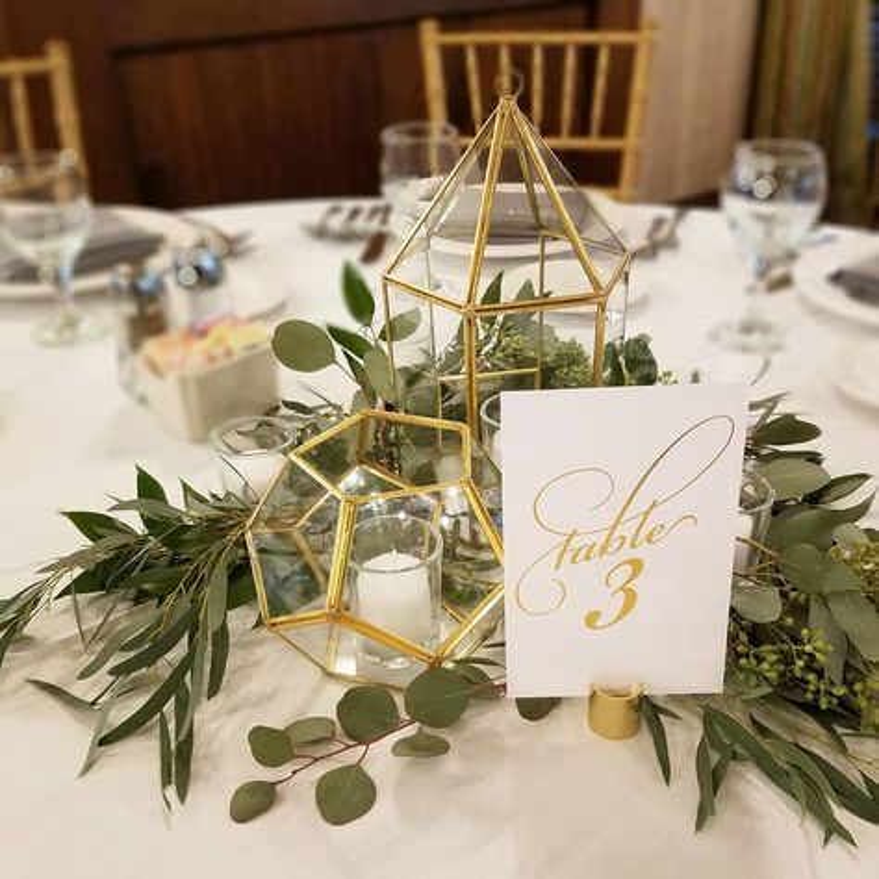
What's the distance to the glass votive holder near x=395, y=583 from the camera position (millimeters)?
818 millimeters.
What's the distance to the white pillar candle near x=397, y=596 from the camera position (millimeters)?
822 millimeters.
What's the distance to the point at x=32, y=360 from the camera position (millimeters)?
1345 millimeters.
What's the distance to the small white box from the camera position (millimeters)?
1161 millimeters.
